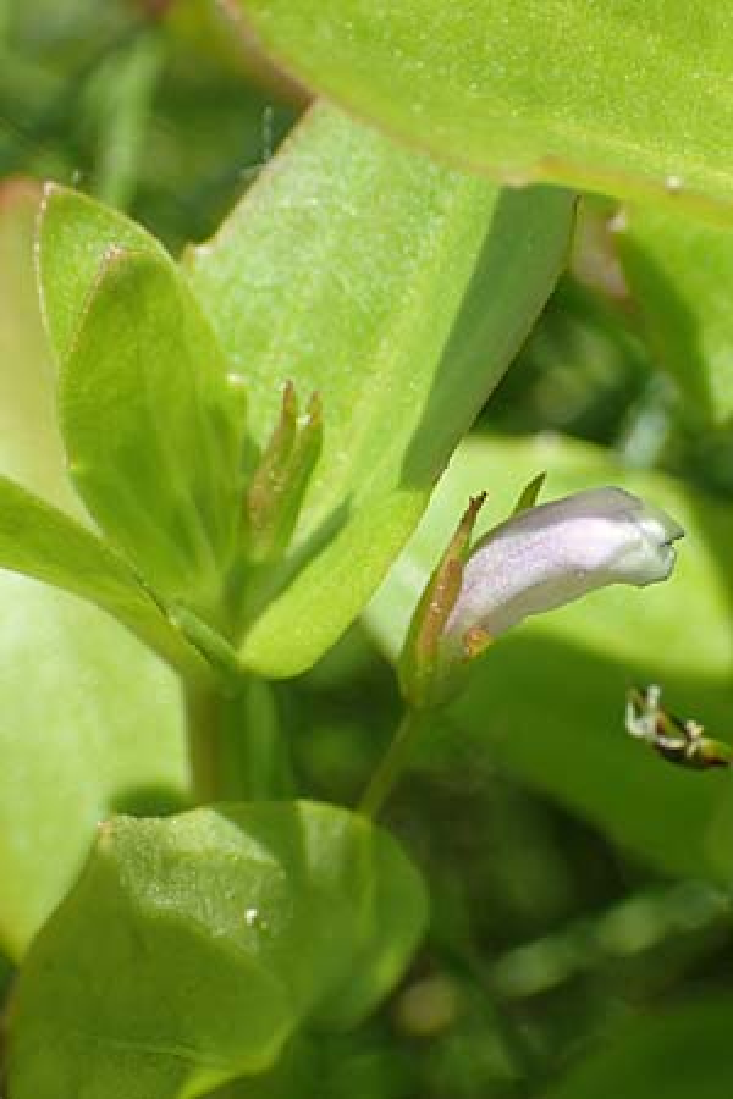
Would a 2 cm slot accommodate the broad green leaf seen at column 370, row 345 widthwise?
Yes.

